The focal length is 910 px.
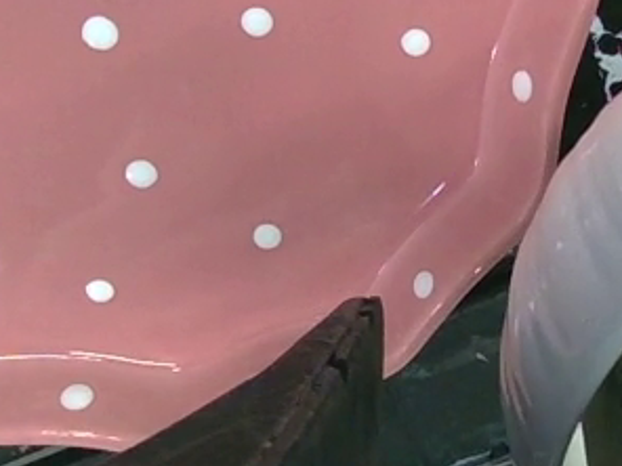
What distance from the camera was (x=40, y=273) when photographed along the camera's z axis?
8.47 inches

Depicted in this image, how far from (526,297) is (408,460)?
0.212 m

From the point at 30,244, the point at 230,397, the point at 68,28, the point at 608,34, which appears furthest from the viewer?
the point at 608,34

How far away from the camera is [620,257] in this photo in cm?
9.9

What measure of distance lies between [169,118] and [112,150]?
0.55 inches

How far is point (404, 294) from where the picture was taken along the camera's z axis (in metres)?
0.210

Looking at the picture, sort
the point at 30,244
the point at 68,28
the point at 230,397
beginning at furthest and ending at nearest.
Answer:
1. the point at 30,244
2. the point at 68,28
3. the point at 230,397

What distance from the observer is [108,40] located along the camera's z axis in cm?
19.2

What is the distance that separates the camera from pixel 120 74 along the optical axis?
0.195 meters

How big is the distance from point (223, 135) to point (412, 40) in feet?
0.149

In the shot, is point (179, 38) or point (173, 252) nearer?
point (179, 38)

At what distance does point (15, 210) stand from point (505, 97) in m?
0.107

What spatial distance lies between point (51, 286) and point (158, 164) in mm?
38

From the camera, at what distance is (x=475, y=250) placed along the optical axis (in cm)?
20.1

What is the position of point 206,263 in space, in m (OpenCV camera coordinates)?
(-0.022, 0.007, 0.215)

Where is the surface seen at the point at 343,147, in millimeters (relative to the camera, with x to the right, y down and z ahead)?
(8, -19, 204)

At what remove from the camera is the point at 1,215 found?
20.8cm

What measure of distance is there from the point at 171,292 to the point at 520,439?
117 mm

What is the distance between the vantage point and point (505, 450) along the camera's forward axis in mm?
314

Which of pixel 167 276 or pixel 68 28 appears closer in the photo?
pixel 68 28

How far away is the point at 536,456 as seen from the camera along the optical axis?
112 mm

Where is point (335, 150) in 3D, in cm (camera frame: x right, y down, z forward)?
(0.6, -1.8, 20.4)

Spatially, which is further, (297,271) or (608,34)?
(608,34)
